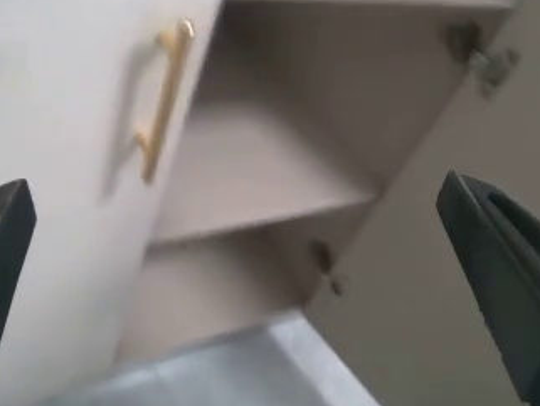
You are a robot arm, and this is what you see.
What distance separates point (128,395) from the camera (centimetres)?
Answer:
88.4
What distance separates point (270,186) from the camera (centimetres)?
Answer:
62.4
What distance separates point (46,113) from the camera (centimetres)?
Answer:
31.7
What distance separates point (424,395) from the camera (centimetres)?
Answer:
74.1
What distance separates point (248,176) from the camera (centimetres)?
Answer:
62.1
What distance separates point (374,354) from the camera (centimetres)?
Answer:
78.5
Work out how far point (283,130) is from the camera's viewpoint. Use centimetres.
Answer:
70.6
